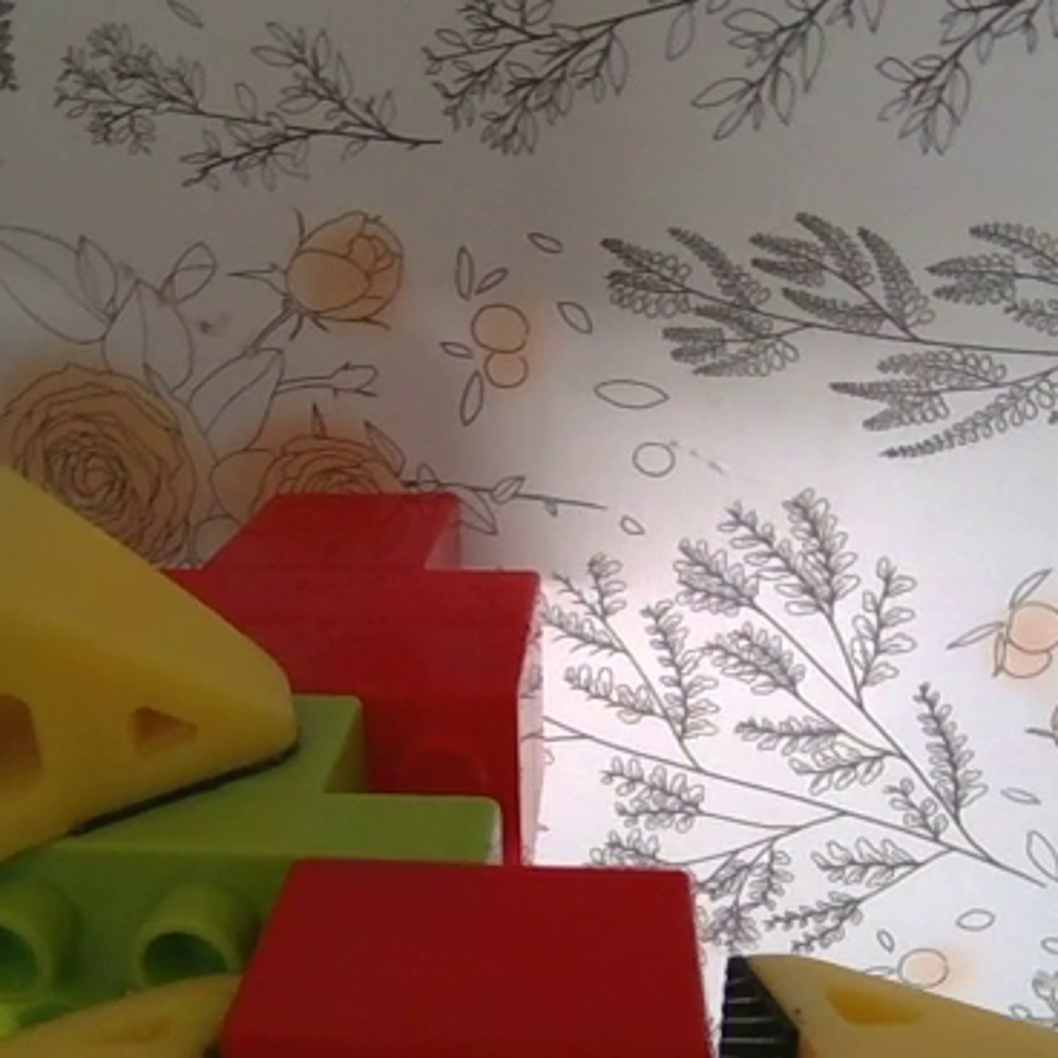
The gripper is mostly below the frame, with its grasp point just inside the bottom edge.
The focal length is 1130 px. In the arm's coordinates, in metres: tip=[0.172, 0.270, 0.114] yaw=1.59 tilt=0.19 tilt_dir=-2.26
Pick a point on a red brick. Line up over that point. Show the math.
Red brick: at (461, 1001)
Spot straight below the gripper: (497, 1010)
Error right in the image: about 0.000 m
Error up in the image: about 0.013 m
Image right, in the arm's axes = (cos(yaw), sin(yaw)) = (cos(1.59), sin(1.59)) = (-0.019, 1.000)
Image up, in the arm's axes = (-sin(yaw), cos(yaw)) = (-1.000, -0.019)
Move = error right * image right + error up * image up = 0.000 * (-0.019, 1.000) + 0.013 * (-1.000, -0.019) = (-0.013, 0.000) m
New position = tip + move = (0.172, 0.270) + (-0.013, 0.000) = (0.159, 0.270) m
Distance to move = sqrt((-0.013)^2 + 0.000^2) = 0.013 m
Lined up before moving (within 0.02 m)? 0.013 < 0.02, so yes
